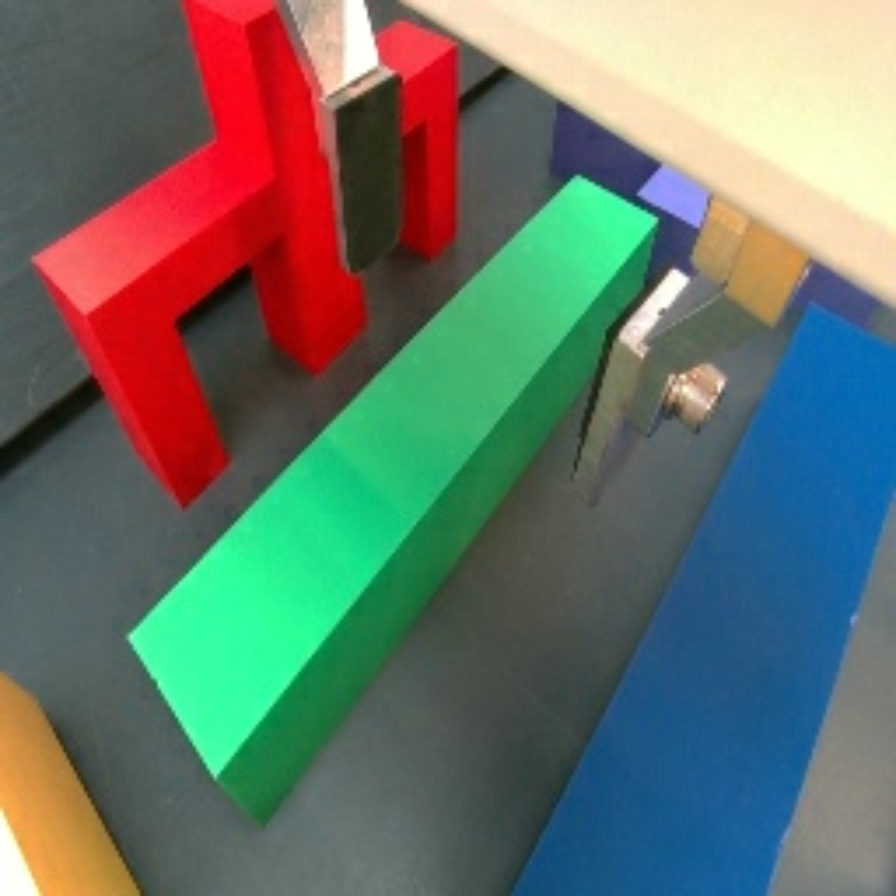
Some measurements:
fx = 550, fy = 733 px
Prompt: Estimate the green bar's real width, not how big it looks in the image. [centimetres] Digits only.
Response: 5.1

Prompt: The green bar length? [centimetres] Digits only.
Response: 19.4

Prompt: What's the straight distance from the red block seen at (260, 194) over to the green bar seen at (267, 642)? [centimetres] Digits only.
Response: 10.1

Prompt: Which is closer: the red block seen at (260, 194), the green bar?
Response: green bar

